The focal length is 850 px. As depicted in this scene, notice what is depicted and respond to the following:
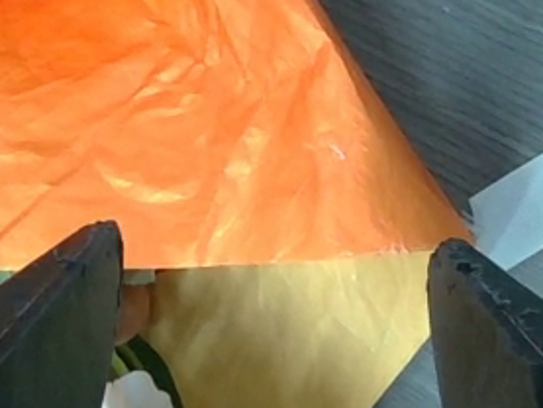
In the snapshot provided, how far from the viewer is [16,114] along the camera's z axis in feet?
0.880

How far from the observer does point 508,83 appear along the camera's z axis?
0.863 ft

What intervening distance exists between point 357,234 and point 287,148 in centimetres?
3.3

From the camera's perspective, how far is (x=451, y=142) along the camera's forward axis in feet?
0.893

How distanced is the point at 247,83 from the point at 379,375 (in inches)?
4.17

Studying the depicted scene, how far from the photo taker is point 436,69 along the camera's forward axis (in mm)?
271

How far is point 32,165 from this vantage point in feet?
0.866

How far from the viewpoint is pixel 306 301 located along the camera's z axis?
28.8cm

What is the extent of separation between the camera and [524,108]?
26.2 cm

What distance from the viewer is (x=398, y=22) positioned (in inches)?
10.79

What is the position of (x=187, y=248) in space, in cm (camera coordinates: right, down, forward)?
(-2.5, 1.3, 25.4)

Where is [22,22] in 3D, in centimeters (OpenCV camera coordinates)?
(-8.2, -6.0, 27.7)

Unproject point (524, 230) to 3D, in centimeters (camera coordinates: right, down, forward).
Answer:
(7.9, 0.8, 26.6)

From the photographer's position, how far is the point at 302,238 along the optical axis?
0.234m

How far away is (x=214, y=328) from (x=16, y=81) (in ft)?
0.361

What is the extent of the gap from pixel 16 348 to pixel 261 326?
20.9cm

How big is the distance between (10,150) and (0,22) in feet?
0.148
